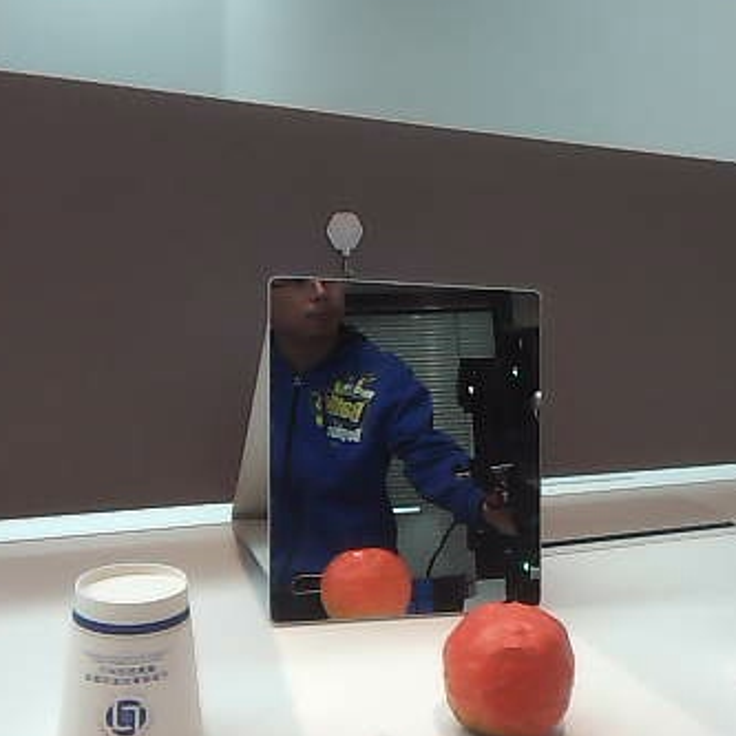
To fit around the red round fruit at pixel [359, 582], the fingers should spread six centimetres.
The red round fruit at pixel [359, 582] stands four centimetres high.
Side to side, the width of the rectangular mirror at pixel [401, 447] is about twenty-three centimetres.
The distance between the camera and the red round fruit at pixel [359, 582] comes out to sixty-eight centimetres.
